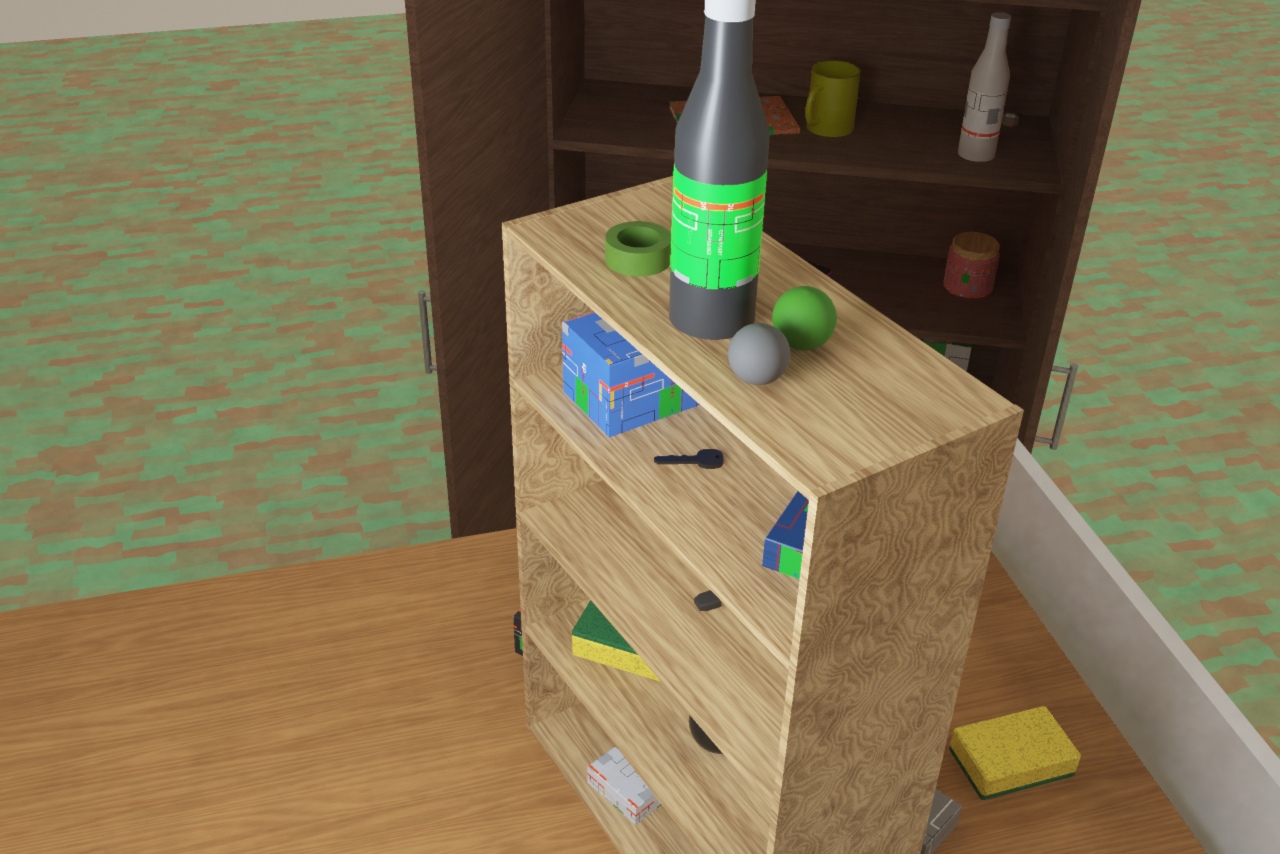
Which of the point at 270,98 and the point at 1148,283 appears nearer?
the point at 1148,283

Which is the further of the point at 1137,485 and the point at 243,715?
the point at 1137,485

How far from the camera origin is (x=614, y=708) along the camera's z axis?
47.67 inches

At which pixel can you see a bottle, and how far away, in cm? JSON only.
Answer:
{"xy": [719, 183], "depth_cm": 84.2}

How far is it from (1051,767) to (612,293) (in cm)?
70.7

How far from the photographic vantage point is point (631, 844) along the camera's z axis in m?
1.26

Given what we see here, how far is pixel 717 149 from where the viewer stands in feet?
2.72

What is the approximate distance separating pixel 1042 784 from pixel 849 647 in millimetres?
562

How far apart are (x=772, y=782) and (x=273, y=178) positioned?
3489 mm

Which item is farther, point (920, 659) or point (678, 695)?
point (678, 695)

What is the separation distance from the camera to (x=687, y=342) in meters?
0.91

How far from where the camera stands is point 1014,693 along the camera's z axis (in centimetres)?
143.4

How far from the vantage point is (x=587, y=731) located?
1.37 m

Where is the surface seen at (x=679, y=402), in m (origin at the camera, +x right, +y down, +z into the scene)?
(0.032, -0.020, 1.080)

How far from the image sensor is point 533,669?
133.2cm

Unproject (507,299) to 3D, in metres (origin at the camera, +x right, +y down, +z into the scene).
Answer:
(-0.106, -0.102, 1.076)

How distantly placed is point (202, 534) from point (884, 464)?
224.5 centimetres

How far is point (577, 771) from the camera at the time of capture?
133.2 centimetres
